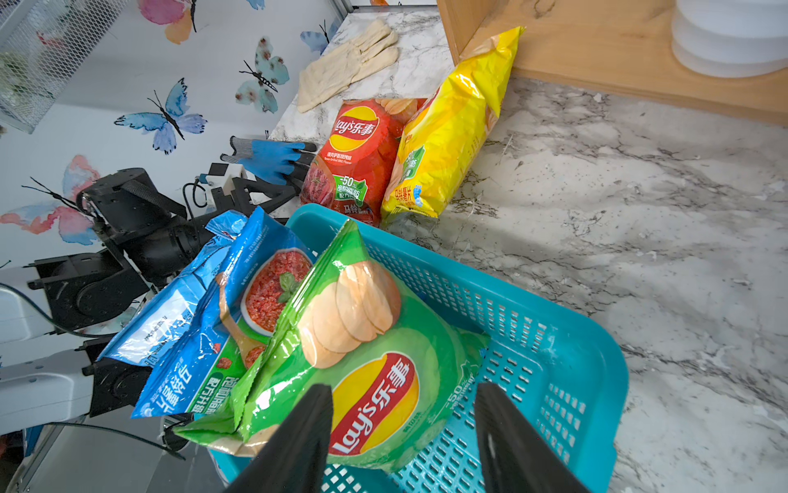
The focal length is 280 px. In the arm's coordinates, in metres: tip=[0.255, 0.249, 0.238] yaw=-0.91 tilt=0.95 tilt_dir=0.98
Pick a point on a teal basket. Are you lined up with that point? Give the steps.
Teal basket: at (554, 360)
Where the gripper would land if it went straight down: (486, 386)
Gap right in the image: about 0.066 m
Gap up in the image: about 0.021 m
Image right, in the arm's axes = (cos(yaw), sin(yaw)) = (cos(-0.91), sin(-0.91)) = (0.614, -0.790)
Image up, in the arm's axes = (-sin(yaw), cos(yaw)) = (0.790, 0.614)
Move = gap right * image right + gap up * image up = 0.066 * (0.614, -0.790) + 0.021 * (0.790, 0.614) = (0.057, -0.039) m
Target = tip + move = (0.255, 0.249) + (0.057, -0.039) = (0.312, 0.210) m
Distance to move = sqrt(0.057^2 + (-0.039)^2) = 0.069 m
Lined up (within 0.02 m)? 0.069 >= 0.02, so no
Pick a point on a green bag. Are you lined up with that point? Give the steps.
Green bag: at (359, 337)
Where the gripper would land if it went straight down: (486, 386)
Gap right in the image: about -0.048 m
Gap up in the image: about 0.027 m
Image right, in the arm's axes = (cos(yaw), sin(yaw)) = (cos(-0.91), sin(-0.91)) = (0.614, -0.790)
Image up, in the arm's axes = (-sin(yaw), cos(yaw)) = (0.790, 0.614)
Move = gap right * image right + gap up * image up = -0.048 * (0.614, -0.790) + 0.027 * (0.790, 0.614) = (-0.008, 0.054) m
Target = tip + move = (0.255, 0.249) + (-0.008, 0.054) = (0.247, 0.303) m
Distance to move = sqrt((-0.008)^2 + 0.054^2) = 0.055 m
Lined up (within 0.02 m)? 0.055 >= 0.02, so no
